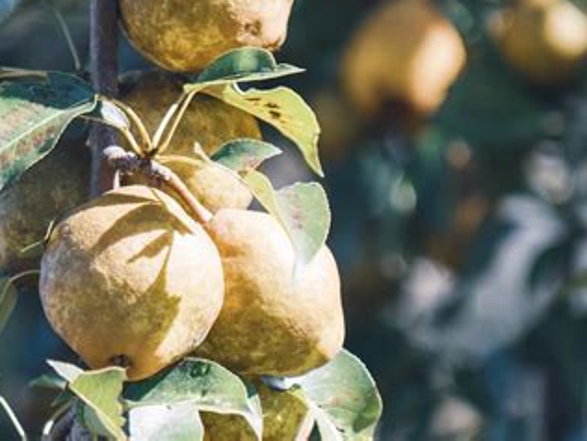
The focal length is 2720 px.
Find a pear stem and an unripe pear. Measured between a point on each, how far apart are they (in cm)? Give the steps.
Pear stem: at (156, 177), depth ≈ 104.3 cm
Unripe pear: at (130, 281), depth ≈ 99.9 cm
Difference across the image ≈ 4.0 cm
Depth difference = 104.3 − 99.9 = 4.4 cm
Straight-line distance = √(difference across the image² + depth difference²) = √(4.0² + 4.4²) = 5.9 cm
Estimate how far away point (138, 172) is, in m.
1.044
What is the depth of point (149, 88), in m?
1.101
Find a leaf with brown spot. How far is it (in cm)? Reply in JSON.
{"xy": [6, 136], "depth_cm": 103.9}
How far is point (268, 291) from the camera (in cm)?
103.9
